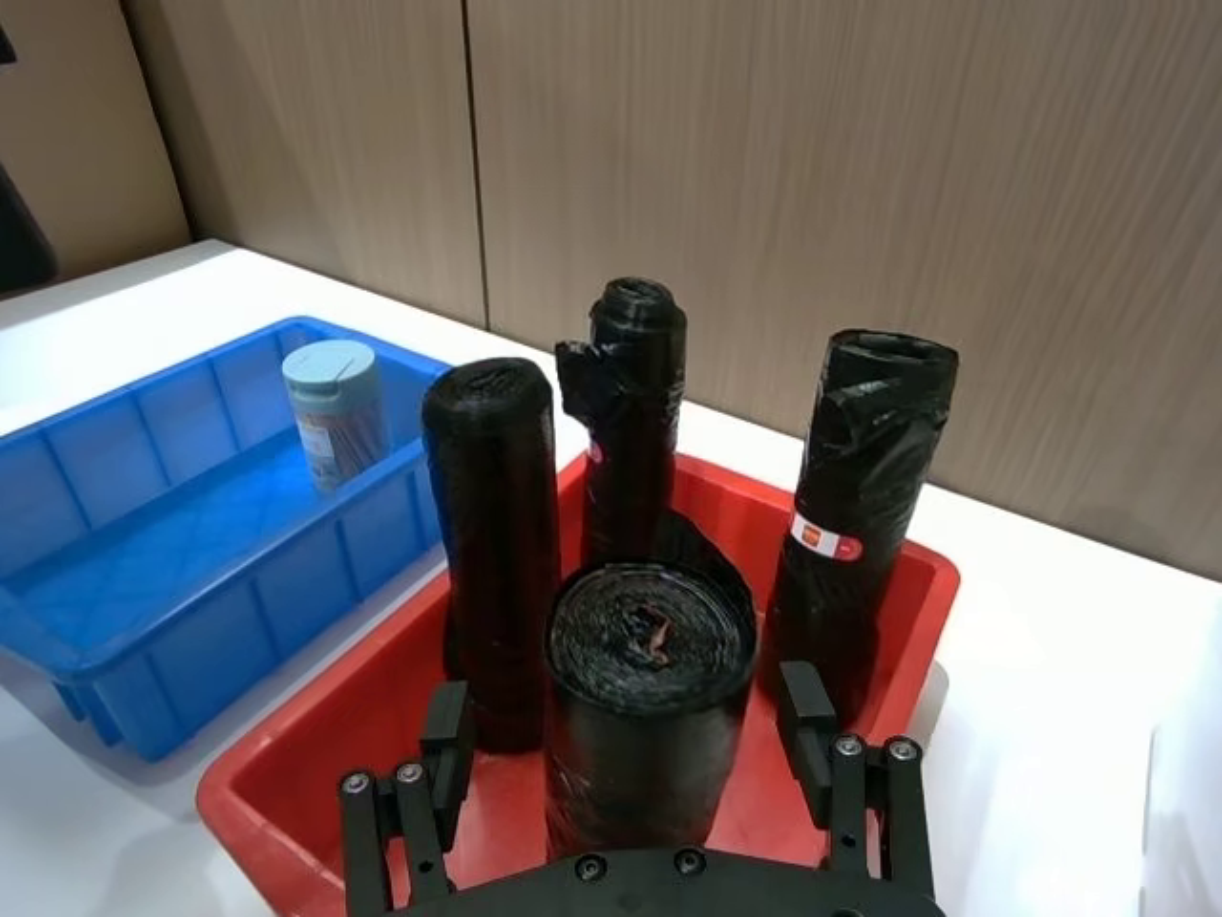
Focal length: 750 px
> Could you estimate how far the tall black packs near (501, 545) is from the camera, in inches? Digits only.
9.7
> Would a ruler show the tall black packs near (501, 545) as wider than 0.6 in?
yes
